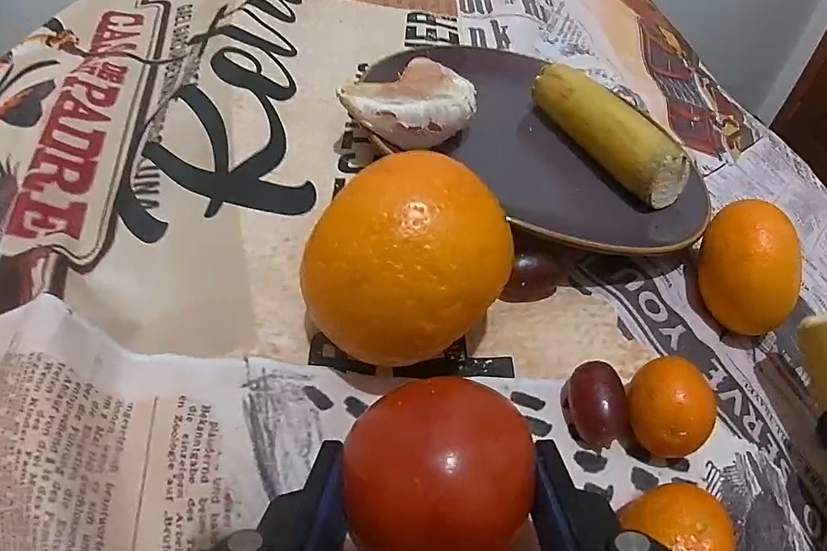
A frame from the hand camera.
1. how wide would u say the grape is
Roughly 2.1 cm
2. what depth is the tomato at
Roughly 9.2 cm
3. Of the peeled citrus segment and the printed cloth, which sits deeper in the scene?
The peeled citrus segment
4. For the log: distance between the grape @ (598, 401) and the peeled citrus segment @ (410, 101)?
Roughly 14.1 cm
